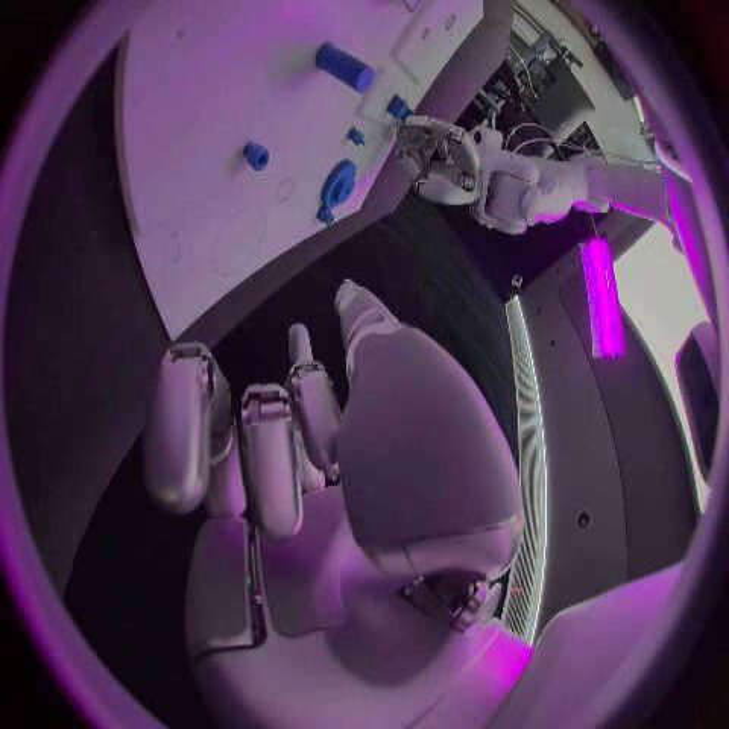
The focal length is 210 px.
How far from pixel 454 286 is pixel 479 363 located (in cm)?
59.1

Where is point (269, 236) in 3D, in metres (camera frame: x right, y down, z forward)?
(-0.102, -0.118, 0.205)

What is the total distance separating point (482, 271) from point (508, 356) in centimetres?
92.0

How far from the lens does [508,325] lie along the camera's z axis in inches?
82.37

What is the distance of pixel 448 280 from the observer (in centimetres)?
162.7

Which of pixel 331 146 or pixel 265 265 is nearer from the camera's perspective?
pixel 331 146

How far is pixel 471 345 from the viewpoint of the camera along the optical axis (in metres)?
1.491

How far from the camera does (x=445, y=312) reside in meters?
1.444

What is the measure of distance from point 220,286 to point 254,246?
50mm

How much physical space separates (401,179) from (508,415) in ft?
5.621

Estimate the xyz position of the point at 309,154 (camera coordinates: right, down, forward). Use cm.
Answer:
(-4.9, -16.7, 15.8)

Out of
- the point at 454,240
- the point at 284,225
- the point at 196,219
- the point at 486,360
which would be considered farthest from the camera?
the point at 454,240

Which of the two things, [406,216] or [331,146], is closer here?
[331,146]

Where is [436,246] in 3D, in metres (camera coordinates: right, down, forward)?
(0.735, -0.889, 1.723)

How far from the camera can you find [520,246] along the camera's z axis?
192.3 centimetres

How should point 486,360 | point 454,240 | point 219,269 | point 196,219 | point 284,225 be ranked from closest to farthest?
point 196,219, point 219,269, point 284,225, point 486,360, point 454,240

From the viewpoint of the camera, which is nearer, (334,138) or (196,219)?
(196,219)

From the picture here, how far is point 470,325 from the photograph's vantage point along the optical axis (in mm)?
1576

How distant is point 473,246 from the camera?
2080mm

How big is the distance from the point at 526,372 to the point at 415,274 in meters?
1.365

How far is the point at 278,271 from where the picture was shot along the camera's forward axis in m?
0.299

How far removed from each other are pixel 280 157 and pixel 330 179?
0.327 feet

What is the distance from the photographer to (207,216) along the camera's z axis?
0.111 meters
